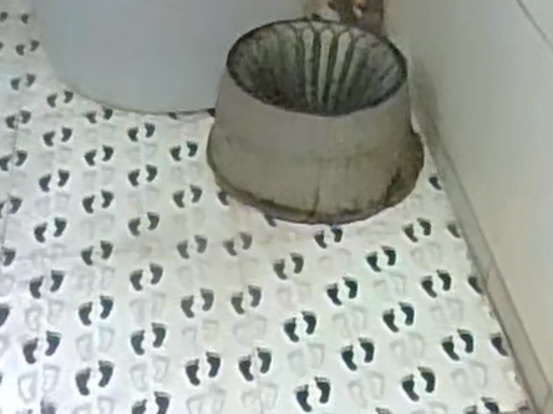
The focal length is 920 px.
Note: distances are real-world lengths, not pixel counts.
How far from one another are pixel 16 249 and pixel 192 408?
1.115ft

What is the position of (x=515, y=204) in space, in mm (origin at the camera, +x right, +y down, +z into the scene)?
(273, -3, 1042)

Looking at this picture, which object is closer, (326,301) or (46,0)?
(326,301)

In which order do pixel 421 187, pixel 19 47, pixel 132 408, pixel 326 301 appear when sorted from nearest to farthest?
1. pixel 132 408
2. pixel 326 301
3. pixel 421 187
4. pixel 19 47

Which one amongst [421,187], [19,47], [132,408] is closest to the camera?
[132,408]

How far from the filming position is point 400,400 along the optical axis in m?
1.021

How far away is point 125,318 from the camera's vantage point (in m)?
1.103

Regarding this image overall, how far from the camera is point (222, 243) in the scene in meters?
1.198

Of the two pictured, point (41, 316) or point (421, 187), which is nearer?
point (41, 316)

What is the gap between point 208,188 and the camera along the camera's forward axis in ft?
4.192

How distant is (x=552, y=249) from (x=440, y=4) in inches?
17.16

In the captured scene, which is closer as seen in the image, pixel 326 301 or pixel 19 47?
pixel 326 301

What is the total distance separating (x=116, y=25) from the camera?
1.374 metres

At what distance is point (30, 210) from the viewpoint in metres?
1.236

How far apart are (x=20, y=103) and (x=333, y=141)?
530mm

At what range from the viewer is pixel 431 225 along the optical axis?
123.1cm

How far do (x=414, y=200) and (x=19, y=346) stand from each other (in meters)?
0.555

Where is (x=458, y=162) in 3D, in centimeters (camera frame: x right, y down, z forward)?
(24.4, -6.0, 121.9)

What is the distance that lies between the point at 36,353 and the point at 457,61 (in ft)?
2.099

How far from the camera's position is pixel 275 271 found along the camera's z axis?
1157mm

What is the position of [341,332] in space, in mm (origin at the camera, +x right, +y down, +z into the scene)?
(78, 150, 1089)

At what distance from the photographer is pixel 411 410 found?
1011 millimetres

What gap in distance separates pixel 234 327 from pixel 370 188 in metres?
0.262
